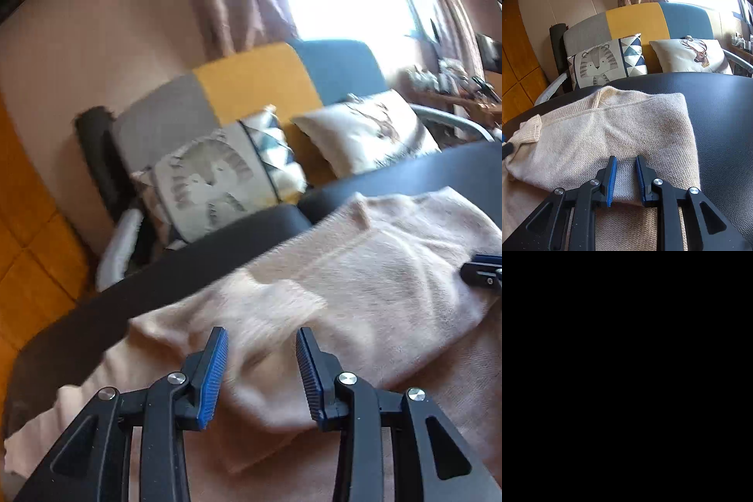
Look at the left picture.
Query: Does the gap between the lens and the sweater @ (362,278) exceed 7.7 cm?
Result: yes
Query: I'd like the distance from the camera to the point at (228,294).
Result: ~19.7 cm
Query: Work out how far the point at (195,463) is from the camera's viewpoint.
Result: ~12.8 cm
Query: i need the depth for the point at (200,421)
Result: ~6.1 cm
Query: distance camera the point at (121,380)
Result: ~20.9 cm
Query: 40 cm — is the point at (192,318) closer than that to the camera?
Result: yes
